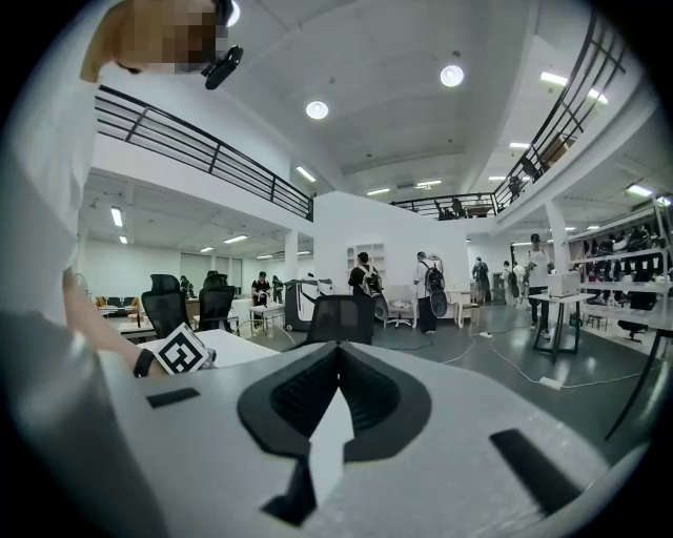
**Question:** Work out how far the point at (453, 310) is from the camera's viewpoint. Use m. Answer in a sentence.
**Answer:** The estimated depth of the point at (453, 310) from the camera is 3.08 metres.

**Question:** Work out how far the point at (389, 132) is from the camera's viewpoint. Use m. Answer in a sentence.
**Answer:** The estimated depth of the point at (389, 132) from the camera is 4.70 metres.

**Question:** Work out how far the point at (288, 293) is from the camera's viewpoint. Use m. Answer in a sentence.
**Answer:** The estimated depth of the point at (288, 293) from the camera is 3.28 metres.

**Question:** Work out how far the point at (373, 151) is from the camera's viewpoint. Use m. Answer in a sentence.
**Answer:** The estimated depth of the point at (373, 151) from the camera is 5.81 metres.

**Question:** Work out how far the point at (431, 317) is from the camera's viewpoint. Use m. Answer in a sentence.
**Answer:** The estimated depth of the point at (431, 317) from the camera is 2.81 metres.

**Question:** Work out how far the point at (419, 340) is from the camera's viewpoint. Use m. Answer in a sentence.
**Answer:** The estimated depth of the point at (419, 340) from the camera is 2.41 metres.

